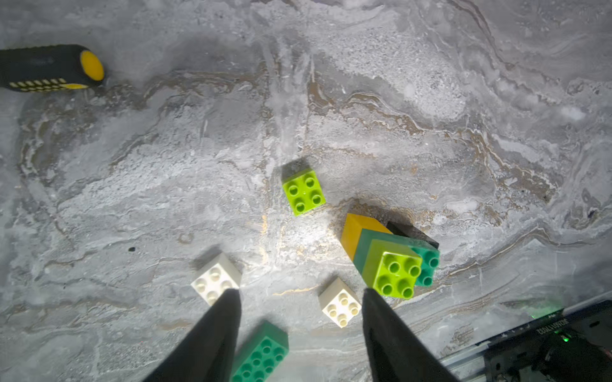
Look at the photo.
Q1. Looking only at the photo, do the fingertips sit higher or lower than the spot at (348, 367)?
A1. Higher.

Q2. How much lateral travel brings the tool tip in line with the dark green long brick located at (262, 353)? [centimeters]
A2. Left 4.1 centimetres.

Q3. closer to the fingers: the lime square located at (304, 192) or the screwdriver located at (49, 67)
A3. The lime square.

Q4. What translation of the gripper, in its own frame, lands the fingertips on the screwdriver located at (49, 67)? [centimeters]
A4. Left 17.4 centimetres; up 8.8 centimetres; forward 10.4 centimetres.

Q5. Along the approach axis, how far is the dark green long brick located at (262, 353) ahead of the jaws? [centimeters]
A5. Approx. 6.1 centimetres.

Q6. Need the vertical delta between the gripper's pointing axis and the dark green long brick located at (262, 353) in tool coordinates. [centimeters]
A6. Down 15.7 centimetres.

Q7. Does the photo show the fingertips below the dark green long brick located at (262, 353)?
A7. No.

